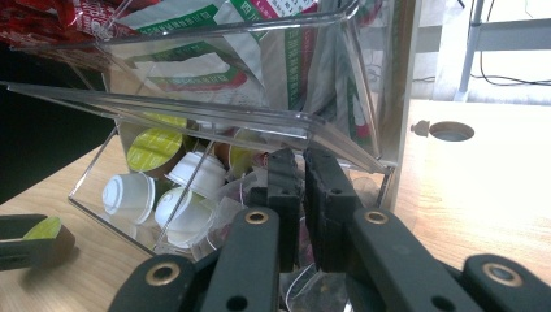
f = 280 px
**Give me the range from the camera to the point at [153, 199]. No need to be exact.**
26 cm

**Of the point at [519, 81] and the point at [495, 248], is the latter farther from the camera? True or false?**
false

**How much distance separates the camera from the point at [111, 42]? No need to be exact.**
13 cm

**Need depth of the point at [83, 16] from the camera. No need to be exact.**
14 cm

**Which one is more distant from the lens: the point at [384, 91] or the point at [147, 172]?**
the point at [147, 172]

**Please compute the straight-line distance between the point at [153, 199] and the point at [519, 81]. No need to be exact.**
225 cm

